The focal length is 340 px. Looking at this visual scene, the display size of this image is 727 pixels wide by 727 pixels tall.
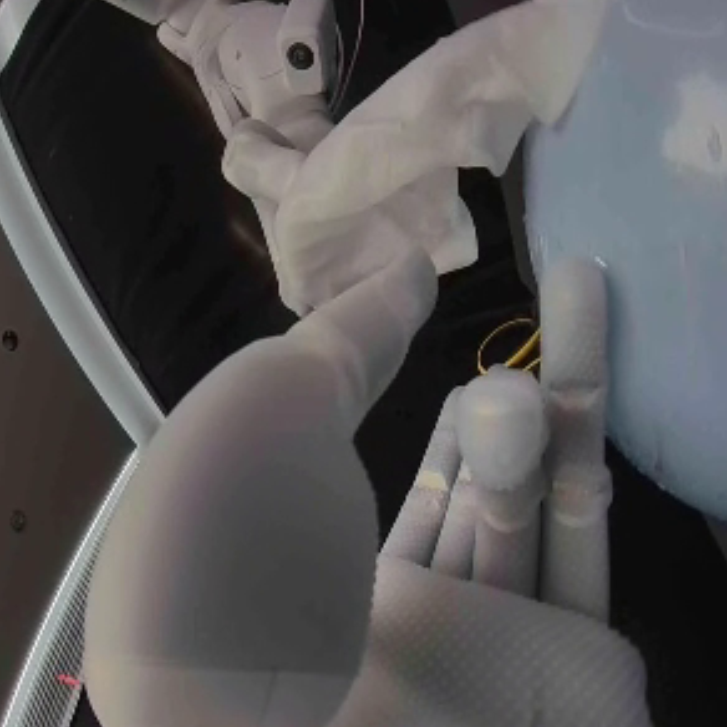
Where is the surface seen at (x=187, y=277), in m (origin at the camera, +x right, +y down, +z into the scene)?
(-0.648, -0.266, 1.153)

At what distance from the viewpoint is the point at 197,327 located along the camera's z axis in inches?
49.20

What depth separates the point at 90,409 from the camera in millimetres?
1089

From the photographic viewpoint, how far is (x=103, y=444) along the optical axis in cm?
111.7

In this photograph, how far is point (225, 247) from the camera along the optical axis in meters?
1.099

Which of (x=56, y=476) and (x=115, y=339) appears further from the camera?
(x=115, y=339)

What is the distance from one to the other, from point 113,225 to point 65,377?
0.501 m

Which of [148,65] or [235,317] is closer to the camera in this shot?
[148,65]

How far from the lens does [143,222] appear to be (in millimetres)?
1050

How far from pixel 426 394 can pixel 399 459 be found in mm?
178

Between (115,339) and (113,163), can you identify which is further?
(115,339)

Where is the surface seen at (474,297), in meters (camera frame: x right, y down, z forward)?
(0.352, -0.171, 1.048)

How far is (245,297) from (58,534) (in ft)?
3.316

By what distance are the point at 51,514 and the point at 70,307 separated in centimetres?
64.8

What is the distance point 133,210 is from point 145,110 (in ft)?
0.972

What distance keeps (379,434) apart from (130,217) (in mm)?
1083

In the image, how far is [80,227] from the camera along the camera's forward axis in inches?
41.16

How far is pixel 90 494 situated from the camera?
3.370ft

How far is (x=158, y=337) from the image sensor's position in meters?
1.279

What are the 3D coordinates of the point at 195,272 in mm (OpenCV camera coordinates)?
(-611, -276, 1143)

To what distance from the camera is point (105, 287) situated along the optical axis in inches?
46.08
